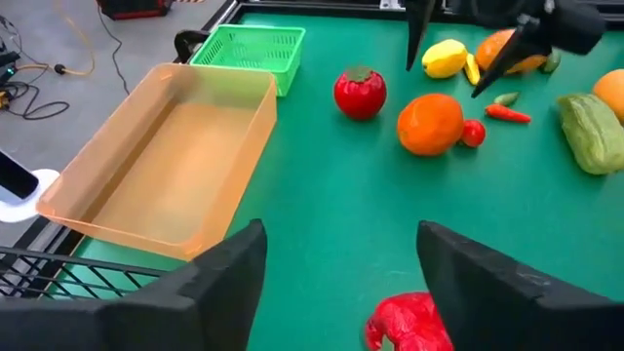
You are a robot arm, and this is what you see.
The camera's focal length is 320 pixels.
The forward distance from the fingertips along the gripper's axis to the red pepper seen at column 409, row 322 is 88 millimetres.
Relative to my fingers, the red pepper seen at column 409, row 322 is on my right.
In the gripper's frame, the red pepper seen at column 409, row 322's up/down displacement from the approach line is 126 millimetres down.
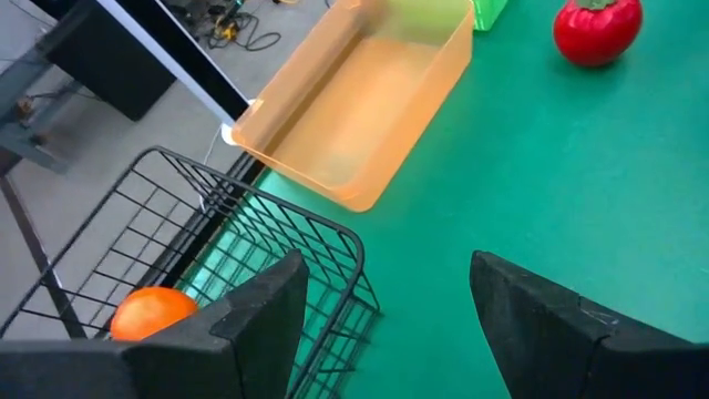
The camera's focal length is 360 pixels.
The forward distance from the fingertips along the gripper's axis to the tan tray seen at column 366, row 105 is 364 millimetres.
In the gripper's frame, the tan tray's up/down displacement from the approach line is 16 millimetres up.
